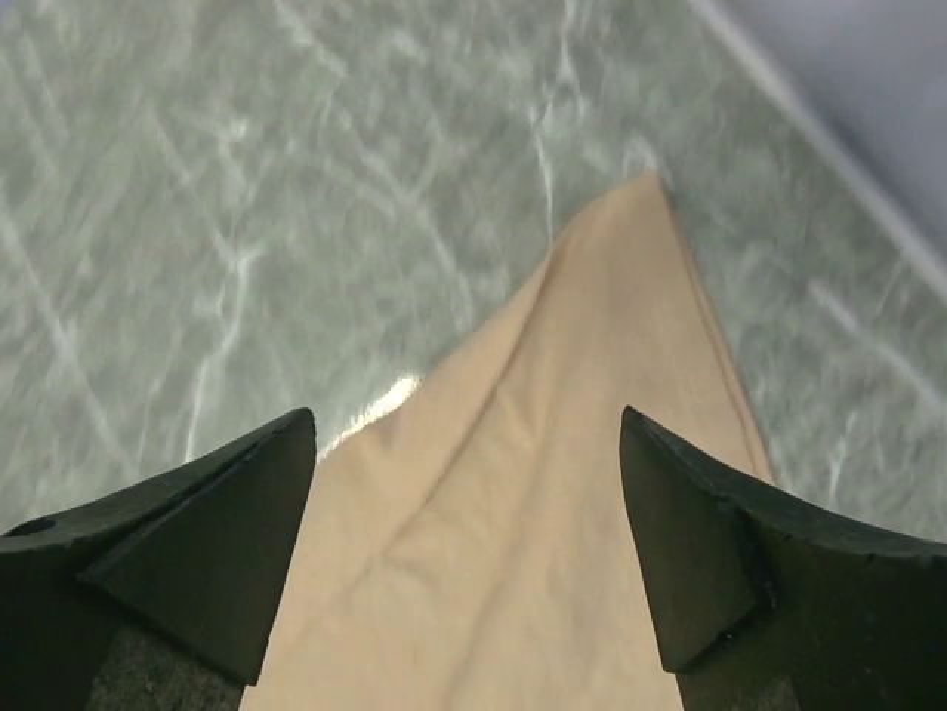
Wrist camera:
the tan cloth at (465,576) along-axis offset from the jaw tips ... 2.6 centimeters.
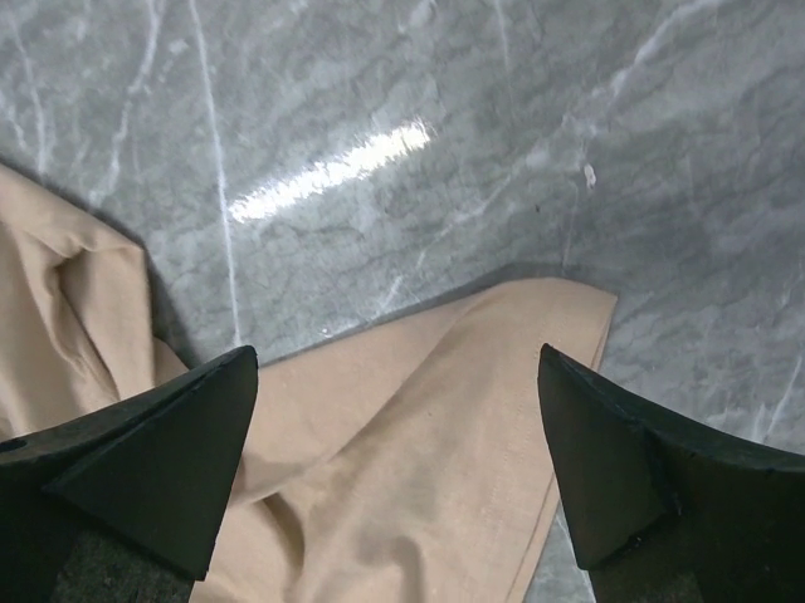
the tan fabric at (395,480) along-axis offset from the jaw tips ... 0.6 centimeters.
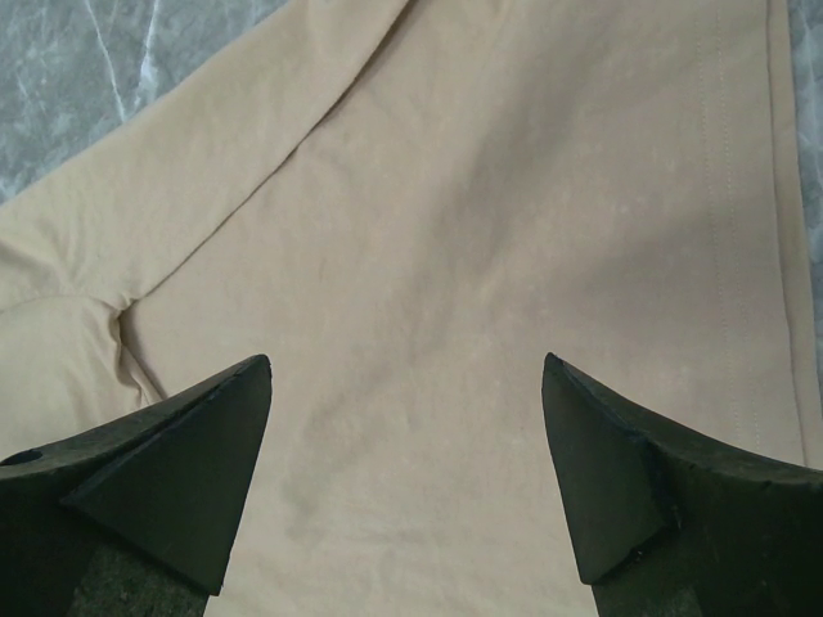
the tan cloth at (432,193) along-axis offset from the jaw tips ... 11.2 centimeters.
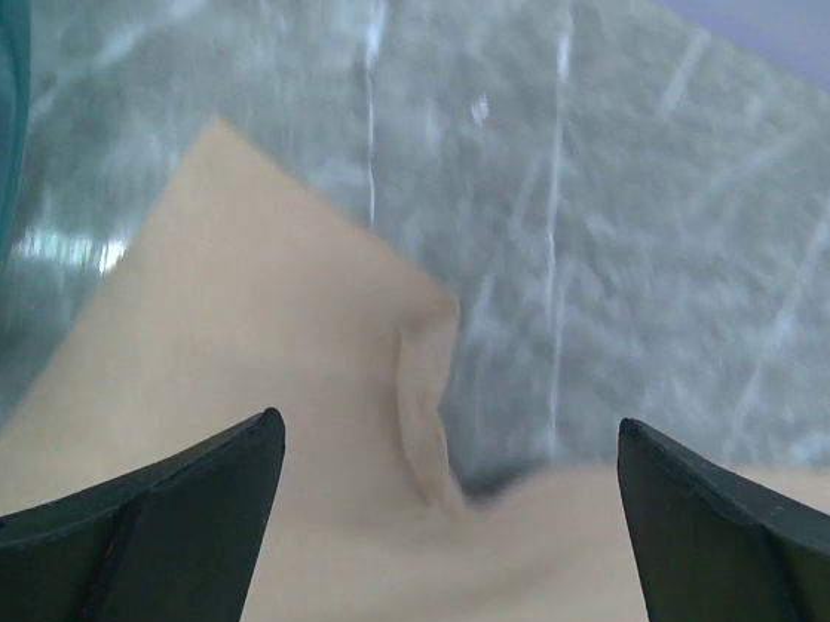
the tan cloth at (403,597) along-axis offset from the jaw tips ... 1.6 centimeters.
